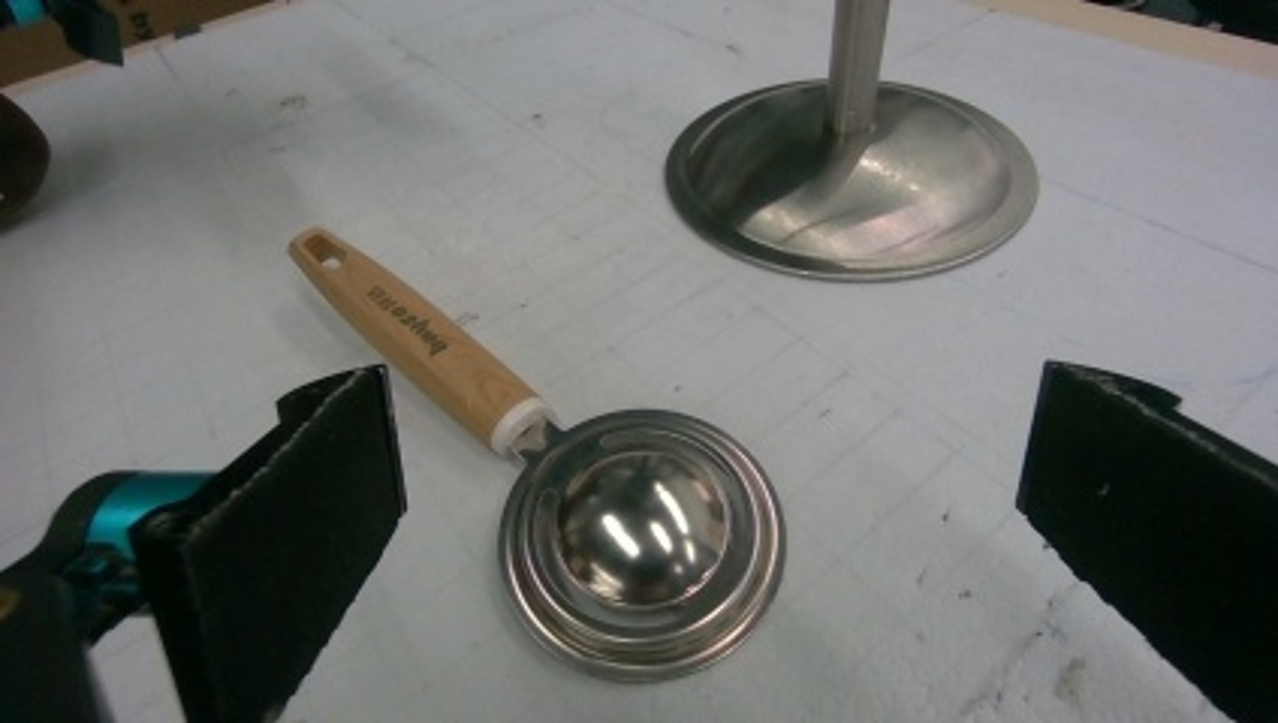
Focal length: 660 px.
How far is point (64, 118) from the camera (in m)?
0.394
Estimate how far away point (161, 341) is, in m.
0.243
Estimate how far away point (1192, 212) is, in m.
0.232
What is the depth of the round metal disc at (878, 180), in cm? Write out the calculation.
Physical span ≈ 14.2 cm
Edges: (667, 180), (1035, 180)
Span in pixels = 1035 - 667 = 368 px
Depth = focal length × physical span / span in pixels = 660 × 14.2 / 368 = 25.5 cm
